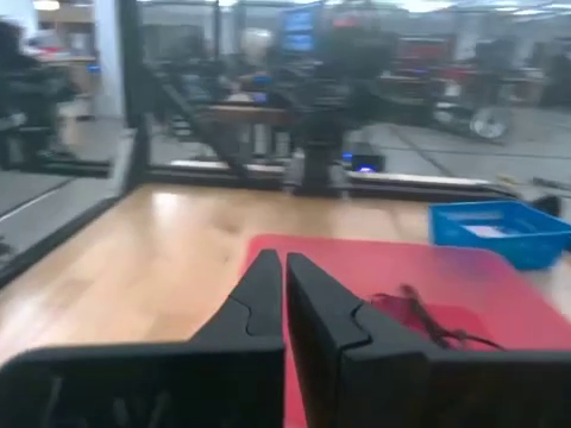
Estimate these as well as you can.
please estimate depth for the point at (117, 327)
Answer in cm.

35.5 cm, roughly.

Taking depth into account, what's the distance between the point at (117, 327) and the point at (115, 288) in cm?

About 7.2 cm.

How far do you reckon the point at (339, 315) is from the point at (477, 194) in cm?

It comes to 78.0 cm.

